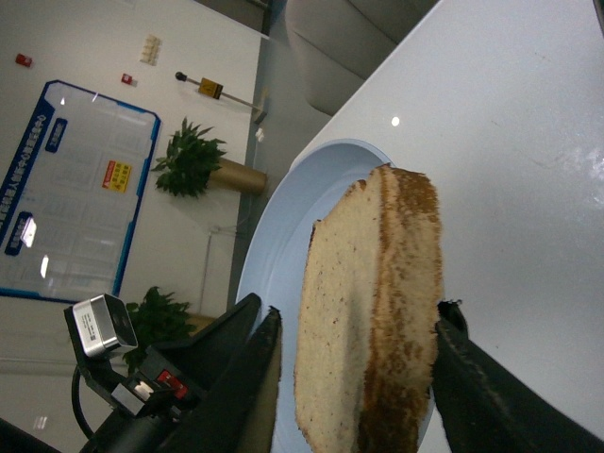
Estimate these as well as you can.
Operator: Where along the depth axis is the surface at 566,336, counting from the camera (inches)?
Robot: 14.1 inches
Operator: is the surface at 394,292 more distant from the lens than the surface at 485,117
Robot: no
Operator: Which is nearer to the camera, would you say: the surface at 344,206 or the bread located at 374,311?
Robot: the bread located at 374,311
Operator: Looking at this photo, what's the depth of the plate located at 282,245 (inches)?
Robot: 12.1 inches
